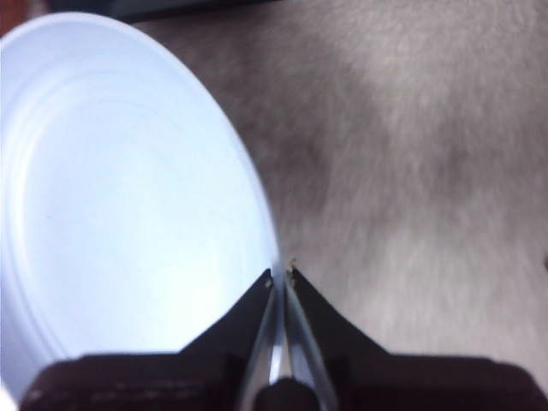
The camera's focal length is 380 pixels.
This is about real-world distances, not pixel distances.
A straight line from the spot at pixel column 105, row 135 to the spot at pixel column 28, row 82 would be 40 mm long.
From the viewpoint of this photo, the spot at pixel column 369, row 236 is 186 mm away.
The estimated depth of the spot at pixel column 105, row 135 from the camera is 175 mm.
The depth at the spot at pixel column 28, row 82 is 171 mm.
